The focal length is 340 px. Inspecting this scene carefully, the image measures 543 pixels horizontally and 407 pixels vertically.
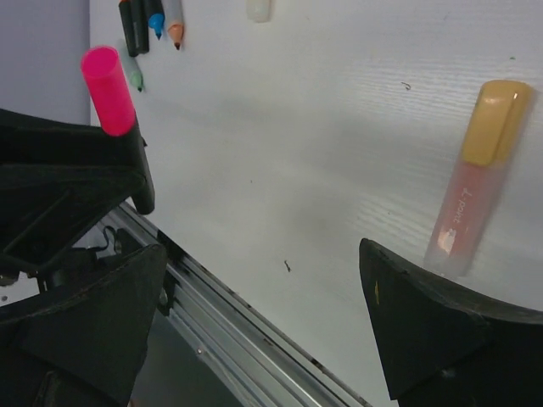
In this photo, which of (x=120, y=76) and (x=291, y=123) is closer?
(x=120, y=76)

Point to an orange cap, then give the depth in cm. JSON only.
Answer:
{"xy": [494, 123], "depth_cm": 17.3}

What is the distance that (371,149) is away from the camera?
243 mm

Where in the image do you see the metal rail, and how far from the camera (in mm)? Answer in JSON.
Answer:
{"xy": [229, 322], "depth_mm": 403}

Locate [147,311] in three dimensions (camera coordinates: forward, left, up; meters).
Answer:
(0.127, 0.048, -0.040)

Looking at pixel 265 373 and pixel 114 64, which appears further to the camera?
pixel 265 373

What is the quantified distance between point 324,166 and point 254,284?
0.509 ft

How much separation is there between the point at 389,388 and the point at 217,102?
32.5cm

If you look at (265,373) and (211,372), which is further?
(211,372)

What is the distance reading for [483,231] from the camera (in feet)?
0.646

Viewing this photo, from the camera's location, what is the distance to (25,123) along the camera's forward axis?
0.179m

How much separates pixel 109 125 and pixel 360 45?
0.180 metres

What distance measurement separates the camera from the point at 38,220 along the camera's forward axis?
175mm

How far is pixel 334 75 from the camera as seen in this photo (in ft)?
0.845

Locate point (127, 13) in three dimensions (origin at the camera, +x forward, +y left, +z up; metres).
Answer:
(0.469, 0.206, 0.273)

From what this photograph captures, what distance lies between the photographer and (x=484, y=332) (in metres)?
0.061

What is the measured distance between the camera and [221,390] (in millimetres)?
432

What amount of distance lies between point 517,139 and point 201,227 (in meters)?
0.333

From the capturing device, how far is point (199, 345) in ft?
1.499
